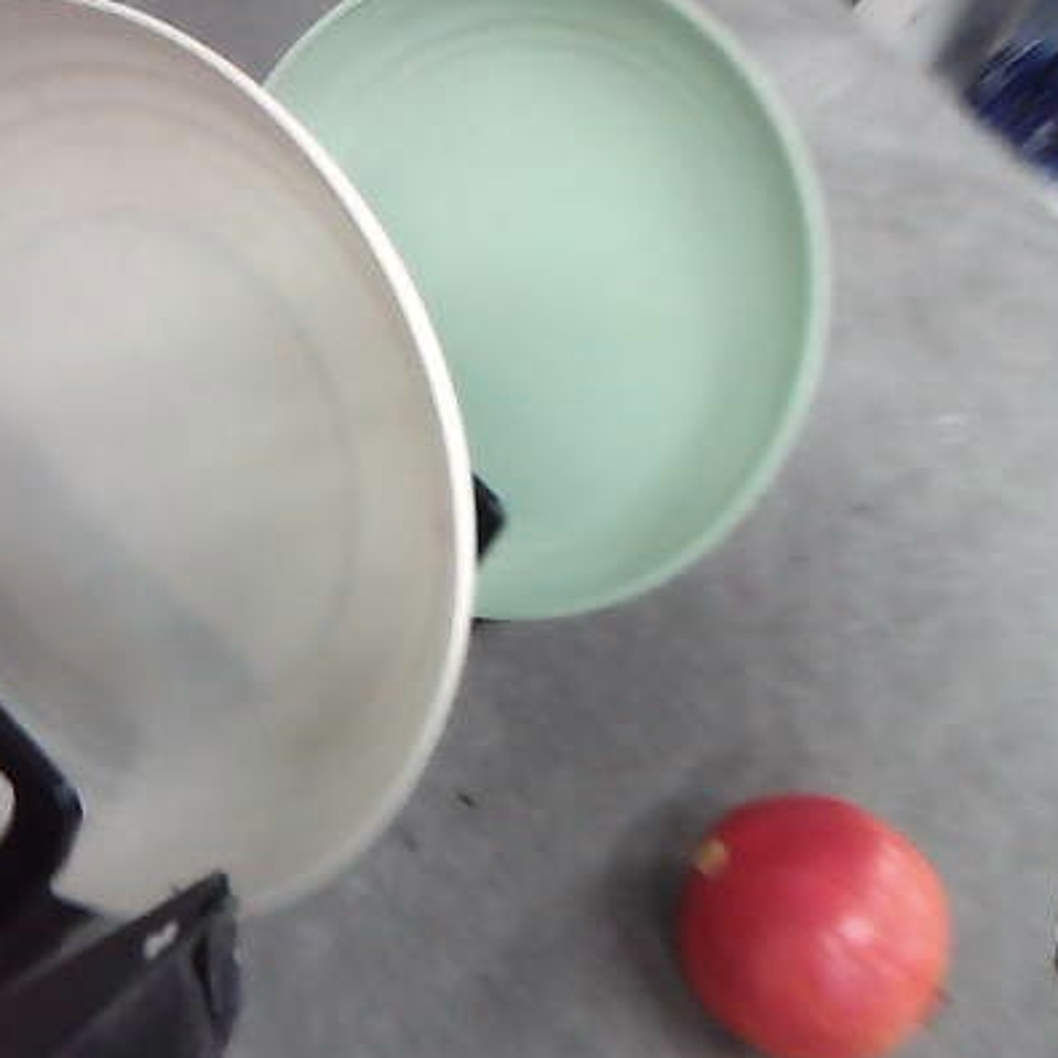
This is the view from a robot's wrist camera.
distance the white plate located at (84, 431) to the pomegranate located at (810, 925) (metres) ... 0.238
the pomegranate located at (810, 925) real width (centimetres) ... 8.2
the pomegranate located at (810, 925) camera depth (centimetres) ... 34.3
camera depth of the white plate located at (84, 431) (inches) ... 12.5
